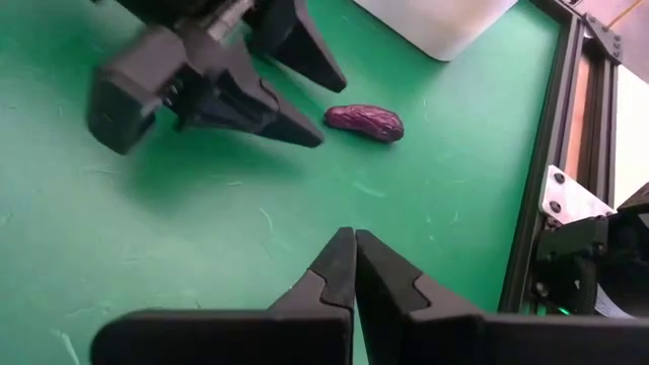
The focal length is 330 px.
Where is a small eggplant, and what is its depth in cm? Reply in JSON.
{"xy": [368, 120], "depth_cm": 23.0}
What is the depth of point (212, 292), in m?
0.166
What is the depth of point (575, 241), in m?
0.190
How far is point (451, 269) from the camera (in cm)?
22.1
